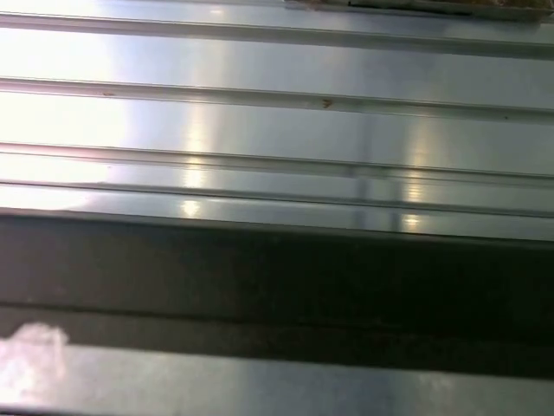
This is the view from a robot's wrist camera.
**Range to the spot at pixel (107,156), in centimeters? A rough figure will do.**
21

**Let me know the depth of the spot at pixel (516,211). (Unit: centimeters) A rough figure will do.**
21

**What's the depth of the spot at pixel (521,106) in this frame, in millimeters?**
208

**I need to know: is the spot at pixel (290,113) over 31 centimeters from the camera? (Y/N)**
N

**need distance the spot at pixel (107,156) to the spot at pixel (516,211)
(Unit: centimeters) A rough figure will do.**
26

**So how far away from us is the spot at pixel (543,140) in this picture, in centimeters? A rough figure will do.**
21

